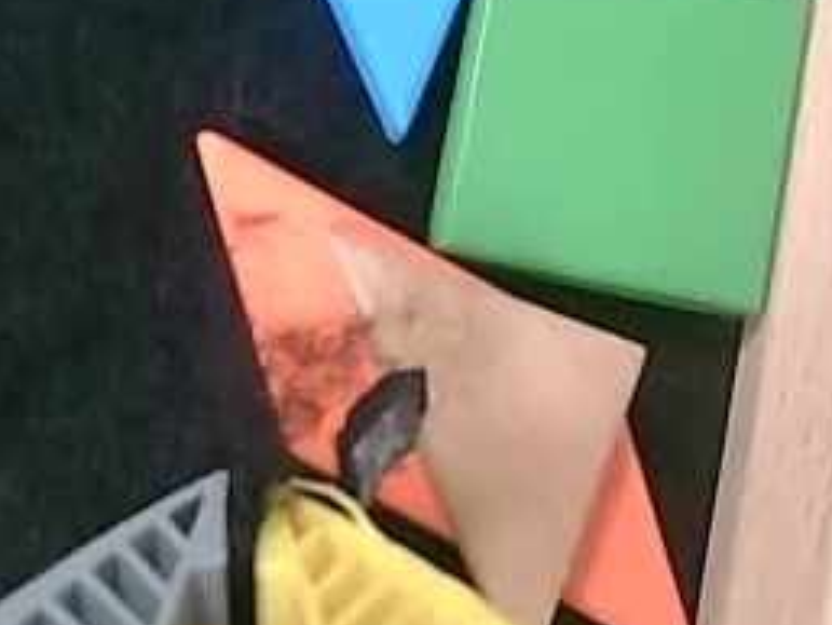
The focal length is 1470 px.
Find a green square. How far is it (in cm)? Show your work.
Pixel: (626, 85)
Endpoints: (458, 91), (785, 155)
Apparent size = √((785 - 458)² + (155 - 91)²) = 333 px
Actual size ≈ 3.5 cm
Distance = focal length × actual size / apparent size = 1470 × 3.5 / 333 = 15.5 cm
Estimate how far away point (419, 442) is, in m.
0.141
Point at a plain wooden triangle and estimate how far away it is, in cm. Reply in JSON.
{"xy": [532, 386], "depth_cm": 14.5}
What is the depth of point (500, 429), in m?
0.143
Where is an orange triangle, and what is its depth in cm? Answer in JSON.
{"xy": [315, 354], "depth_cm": 14.7}
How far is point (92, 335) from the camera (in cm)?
15.4
